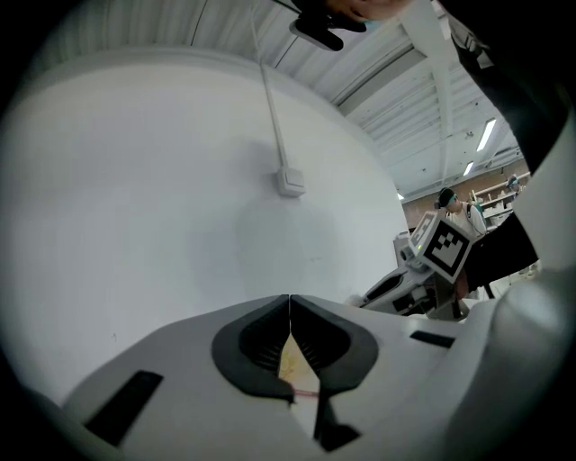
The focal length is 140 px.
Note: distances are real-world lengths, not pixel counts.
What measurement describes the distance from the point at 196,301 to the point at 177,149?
0.372 meters

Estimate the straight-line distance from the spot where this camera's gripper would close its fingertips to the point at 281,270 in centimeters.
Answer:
25.5

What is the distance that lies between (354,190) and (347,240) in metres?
0.337

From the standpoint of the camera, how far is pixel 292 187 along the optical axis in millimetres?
401

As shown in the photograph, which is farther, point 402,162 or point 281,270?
point 402,162

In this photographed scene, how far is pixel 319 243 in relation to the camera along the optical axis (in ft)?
1.515

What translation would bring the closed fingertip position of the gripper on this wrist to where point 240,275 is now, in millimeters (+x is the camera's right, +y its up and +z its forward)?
(-121, -53, 185)

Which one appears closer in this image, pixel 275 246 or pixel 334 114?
pixel 275 246

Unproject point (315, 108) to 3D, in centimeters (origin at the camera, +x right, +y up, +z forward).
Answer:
(19.4, 91.1, 81.5)

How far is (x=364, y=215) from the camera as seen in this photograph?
72.1 cm

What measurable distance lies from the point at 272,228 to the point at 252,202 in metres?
0.090

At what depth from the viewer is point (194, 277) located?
0.238m

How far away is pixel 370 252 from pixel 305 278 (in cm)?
46.3

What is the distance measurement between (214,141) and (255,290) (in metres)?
0.428

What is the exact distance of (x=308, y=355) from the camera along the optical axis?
7.5cm

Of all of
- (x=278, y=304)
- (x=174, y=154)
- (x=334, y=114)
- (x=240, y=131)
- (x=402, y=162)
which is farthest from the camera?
(x=402, y=162)

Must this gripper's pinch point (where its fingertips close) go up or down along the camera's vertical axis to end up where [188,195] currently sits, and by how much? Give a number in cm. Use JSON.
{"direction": "up", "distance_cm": 13.0}

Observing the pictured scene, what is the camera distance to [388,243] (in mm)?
842

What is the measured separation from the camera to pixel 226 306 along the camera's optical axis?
0.845 feet

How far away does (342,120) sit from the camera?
1.066 meters

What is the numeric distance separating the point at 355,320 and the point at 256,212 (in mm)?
334

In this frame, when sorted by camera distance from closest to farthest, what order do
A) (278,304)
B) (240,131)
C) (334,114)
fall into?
1. (278,304)
2. (240,131)
3. (334,114)

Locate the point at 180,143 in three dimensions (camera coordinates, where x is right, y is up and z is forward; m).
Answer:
(-0.294, 0.231, 0.271)

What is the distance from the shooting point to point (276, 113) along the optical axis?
52.8cm

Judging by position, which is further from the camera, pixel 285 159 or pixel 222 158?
pixel 285 159

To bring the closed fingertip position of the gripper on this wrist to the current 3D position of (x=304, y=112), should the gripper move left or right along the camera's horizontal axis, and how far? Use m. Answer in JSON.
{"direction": "right", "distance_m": 0.086}

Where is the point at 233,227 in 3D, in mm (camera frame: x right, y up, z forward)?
(-135, 4, 312)
